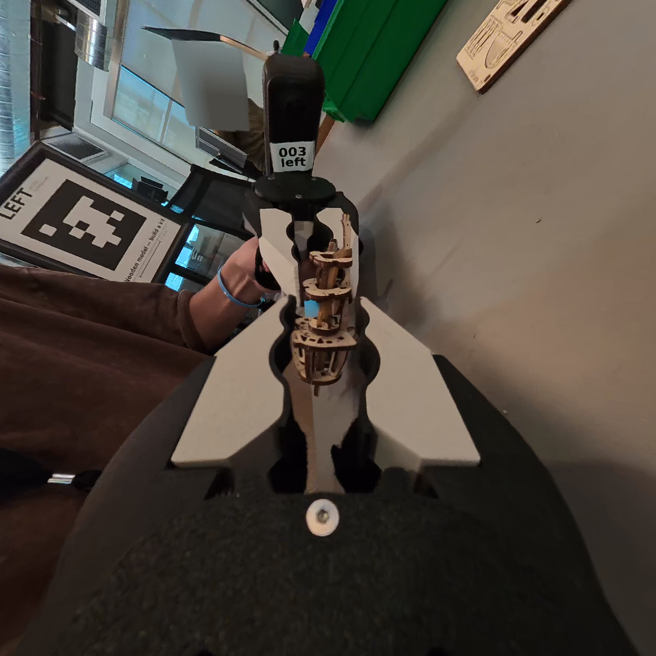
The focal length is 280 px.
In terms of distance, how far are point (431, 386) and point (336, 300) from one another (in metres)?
0.087

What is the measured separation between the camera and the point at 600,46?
134 millimetres

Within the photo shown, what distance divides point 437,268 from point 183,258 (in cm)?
465.6

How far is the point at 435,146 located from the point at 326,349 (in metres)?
0.204

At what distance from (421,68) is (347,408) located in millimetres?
384

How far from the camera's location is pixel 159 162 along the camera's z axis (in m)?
4.382

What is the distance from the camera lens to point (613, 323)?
0.092 meters

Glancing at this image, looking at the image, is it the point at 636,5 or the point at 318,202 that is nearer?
the point at 636,5

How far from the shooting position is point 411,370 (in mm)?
88

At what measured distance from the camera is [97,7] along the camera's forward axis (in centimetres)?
285.4

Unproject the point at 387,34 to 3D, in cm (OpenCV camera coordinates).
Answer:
(7.2, -35.2, 33.0)

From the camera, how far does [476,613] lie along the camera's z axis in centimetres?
3.9

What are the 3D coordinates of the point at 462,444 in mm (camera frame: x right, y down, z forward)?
(32, 28, 66)

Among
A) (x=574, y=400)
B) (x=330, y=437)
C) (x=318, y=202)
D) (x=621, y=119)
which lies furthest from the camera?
(x=318, y=202)

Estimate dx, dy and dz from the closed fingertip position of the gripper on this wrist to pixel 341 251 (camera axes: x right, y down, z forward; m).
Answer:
(0.009, -0.030, 0.011)

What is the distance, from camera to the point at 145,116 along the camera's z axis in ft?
13.584

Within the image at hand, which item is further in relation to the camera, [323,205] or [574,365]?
[323,205]

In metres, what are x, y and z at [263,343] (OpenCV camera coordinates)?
(-0.023, 0.006, 0.100)

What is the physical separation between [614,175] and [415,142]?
193 millimetres

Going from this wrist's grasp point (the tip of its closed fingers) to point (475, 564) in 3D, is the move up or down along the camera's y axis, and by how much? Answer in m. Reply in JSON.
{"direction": "down", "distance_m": 0.053}

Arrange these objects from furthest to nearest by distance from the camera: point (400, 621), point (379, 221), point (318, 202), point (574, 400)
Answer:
point (379, 221) → point (318, 202) → point (574, 400) → point (400, 621)

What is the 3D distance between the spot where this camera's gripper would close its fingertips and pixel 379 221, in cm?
15.0

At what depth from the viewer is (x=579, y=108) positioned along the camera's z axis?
13.2cm

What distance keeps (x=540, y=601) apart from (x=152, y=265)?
2.405ft

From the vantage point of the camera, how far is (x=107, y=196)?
598mm

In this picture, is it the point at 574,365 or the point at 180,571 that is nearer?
the point at 180,571

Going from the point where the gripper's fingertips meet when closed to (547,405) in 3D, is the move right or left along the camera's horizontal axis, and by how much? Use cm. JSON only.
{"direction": "right", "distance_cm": 8.0}
